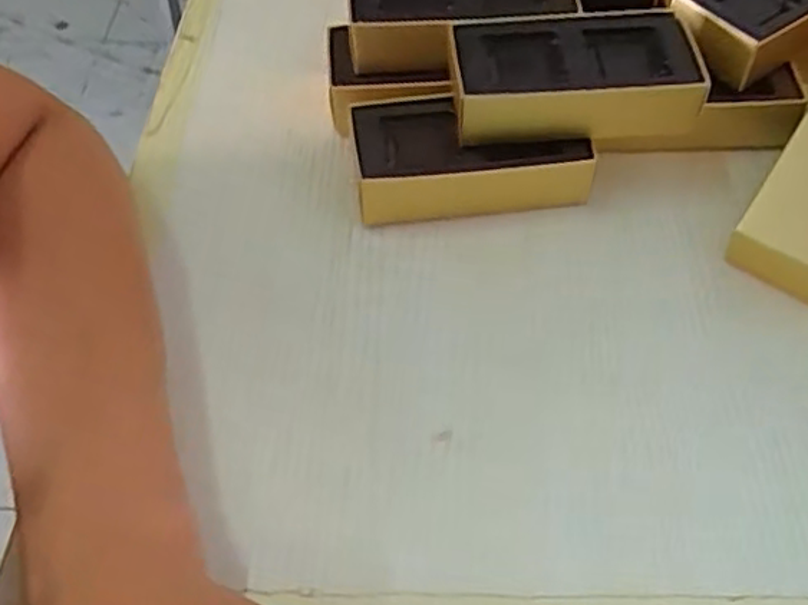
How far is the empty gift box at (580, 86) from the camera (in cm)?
38.1
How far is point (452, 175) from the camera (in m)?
0.379
